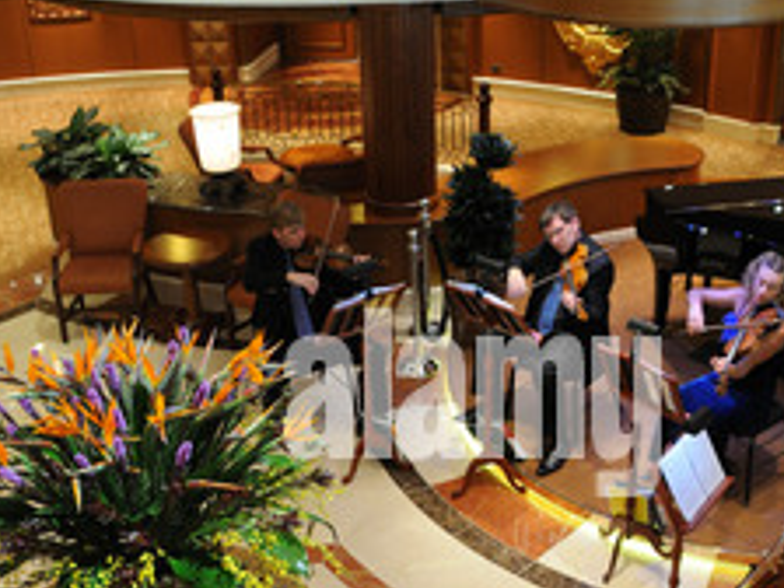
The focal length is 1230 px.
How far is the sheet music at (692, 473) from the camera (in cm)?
507.4
